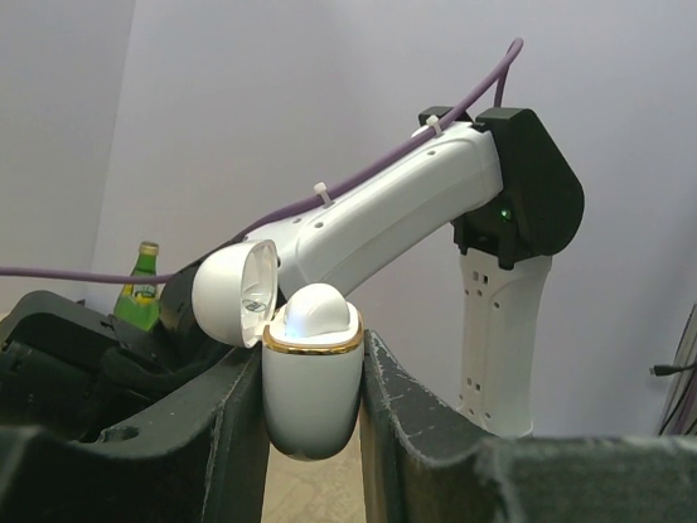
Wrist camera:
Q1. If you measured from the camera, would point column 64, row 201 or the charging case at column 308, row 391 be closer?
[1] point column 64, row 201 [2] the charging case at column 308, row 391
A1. 2

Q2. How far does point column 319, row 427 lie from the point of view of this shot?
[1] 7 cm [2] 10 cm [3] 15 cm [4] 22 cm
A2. 2

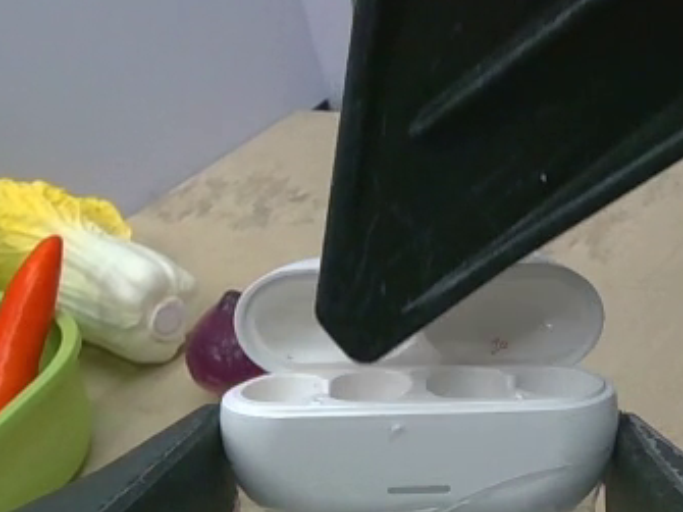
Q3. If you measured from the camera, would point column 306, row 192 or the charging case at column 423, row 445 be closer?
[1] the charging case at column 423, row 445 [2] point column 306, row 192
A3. 1

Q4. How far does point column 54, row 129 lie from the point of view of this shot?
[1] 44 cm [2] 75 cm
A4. 2

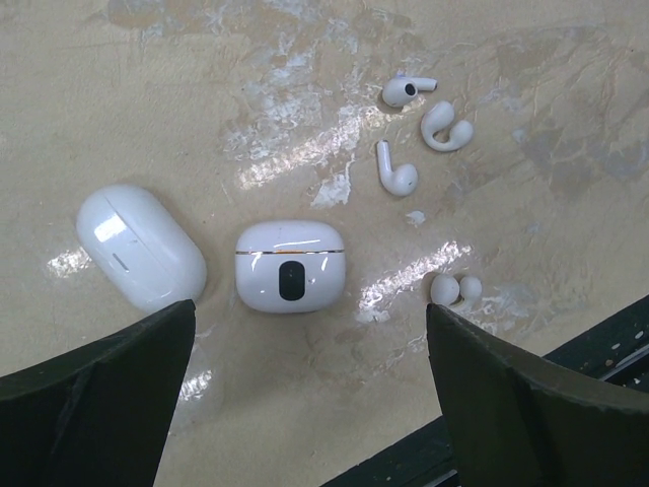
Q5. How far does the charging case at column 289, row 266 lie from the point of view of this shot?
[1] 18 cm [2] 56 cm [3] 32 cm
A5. 1

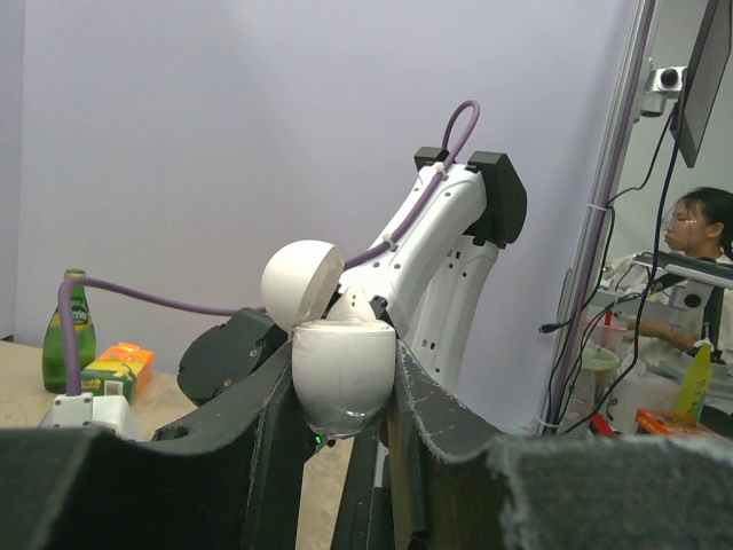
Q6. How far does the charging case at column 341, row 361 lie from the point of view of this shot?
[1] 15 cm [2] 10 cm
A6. 2

